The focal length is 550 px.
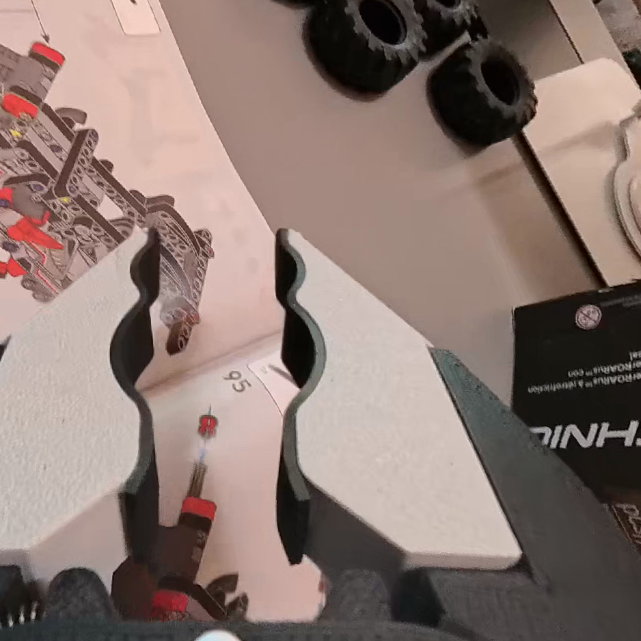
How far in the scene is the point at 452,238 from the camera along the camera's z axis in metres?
0.289

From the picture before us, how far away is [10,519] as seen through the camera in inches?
2.43

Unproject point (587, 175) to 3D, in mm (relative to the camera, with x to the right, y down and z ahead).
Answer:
(159, -92, 374)

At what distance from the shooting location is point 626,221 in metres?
0.376

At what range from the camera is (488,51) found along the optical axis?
305 mm

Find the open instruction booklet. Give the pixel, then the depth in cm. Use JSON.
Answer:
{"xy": [2, 82], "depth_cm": 16.5}

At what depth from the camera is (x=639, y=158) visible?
1.355ft

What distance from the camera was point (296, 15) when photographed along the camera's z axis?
0.262 metres

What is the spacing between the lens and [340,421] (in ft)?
0.269

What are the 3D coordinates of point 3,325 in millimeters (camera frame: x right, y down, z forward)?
(-92, 2, 146)

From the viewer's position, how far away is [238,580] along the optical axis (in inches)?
6.74
